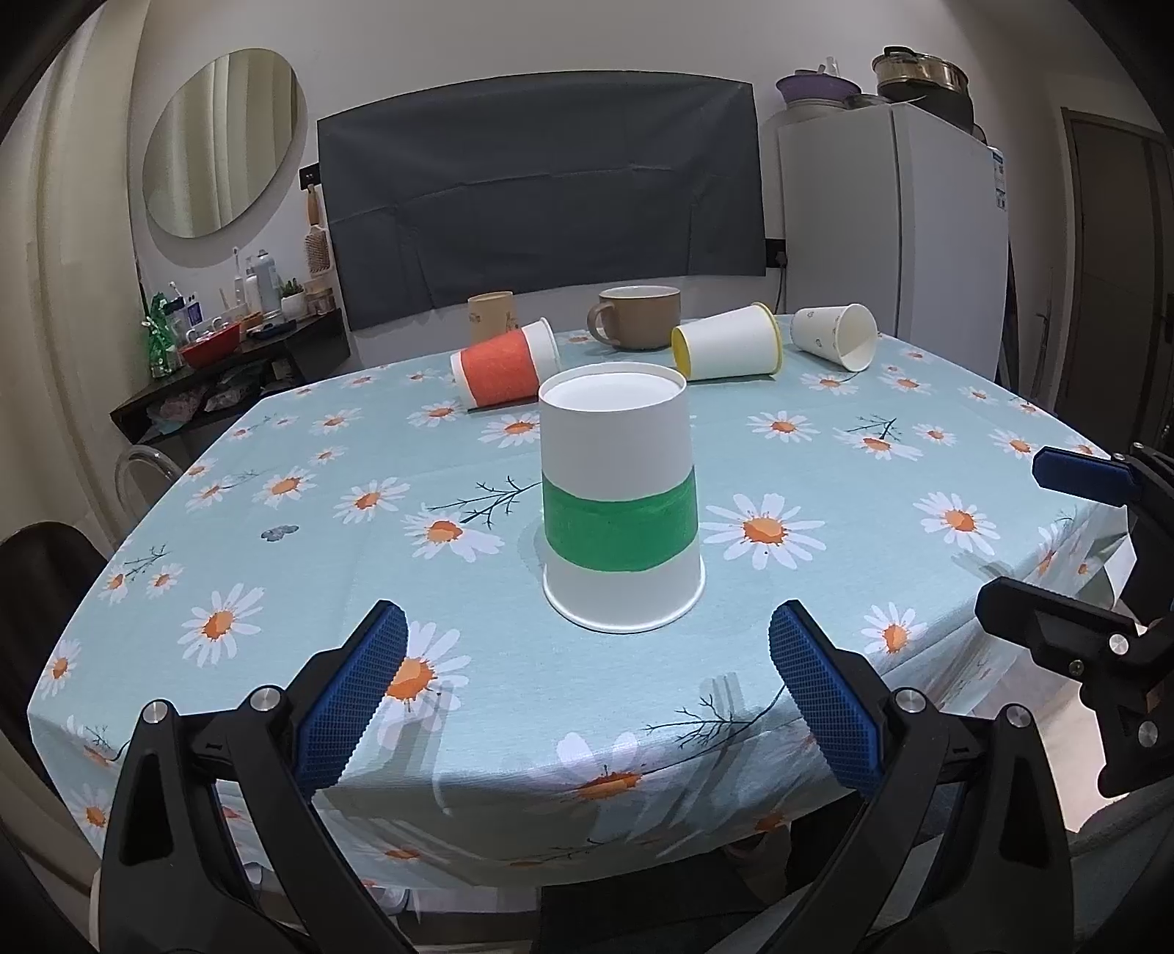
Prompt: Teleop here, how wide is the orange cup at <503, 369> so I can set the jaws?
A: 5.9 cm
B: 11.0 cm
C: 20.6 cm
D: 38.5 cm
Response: A: 5.9 cm

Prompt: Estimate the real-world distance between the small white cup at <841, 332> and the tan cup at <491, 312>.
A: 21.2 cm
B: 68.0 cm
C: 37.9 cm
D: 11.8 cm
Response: C: 37.9 cm

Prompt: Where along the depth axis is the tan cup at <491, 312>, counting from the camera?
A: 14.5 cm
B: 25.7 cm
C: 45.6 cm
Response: C: 45.6 cm

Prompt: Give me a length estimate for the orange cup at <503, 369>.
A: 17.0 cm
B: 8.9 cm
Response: B: 8.9 cm

